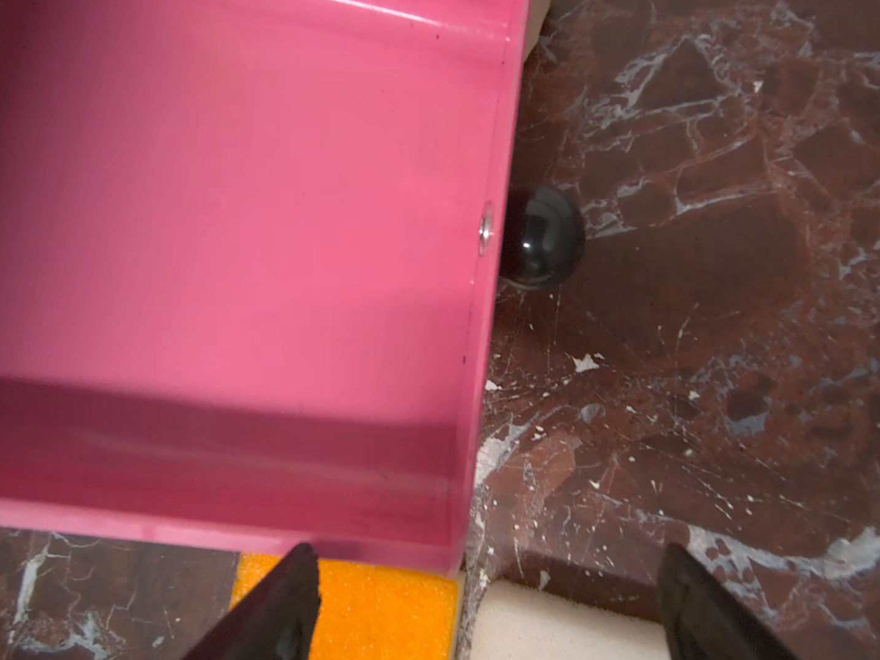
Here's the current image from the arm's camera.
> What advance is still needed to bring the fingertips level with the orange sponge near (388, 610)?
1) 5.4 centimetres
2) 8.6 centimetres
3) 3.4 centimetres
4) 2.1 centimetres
1
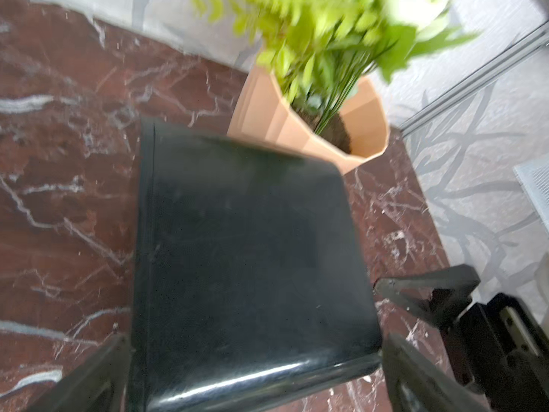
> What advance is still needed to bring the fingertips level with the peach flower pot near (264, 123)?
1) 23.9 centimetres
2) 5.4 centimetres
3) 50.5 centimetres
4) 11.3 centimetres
1
